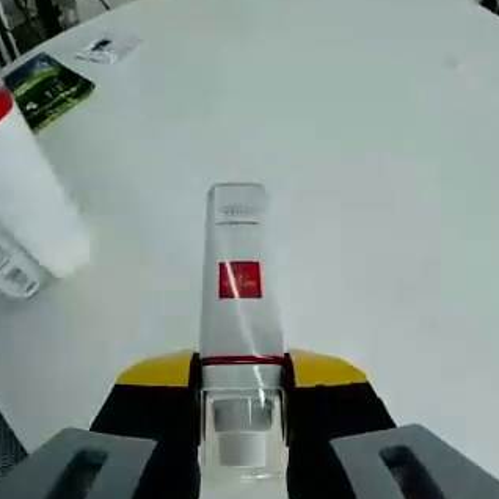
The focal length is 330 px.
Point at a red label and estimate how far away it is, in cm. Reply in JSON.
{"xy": [237, 276], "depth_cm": 11.8}
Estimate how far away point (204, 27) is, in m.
0.367
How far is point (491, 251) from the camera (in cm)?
20.2
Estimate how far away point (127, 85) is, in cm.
29.6
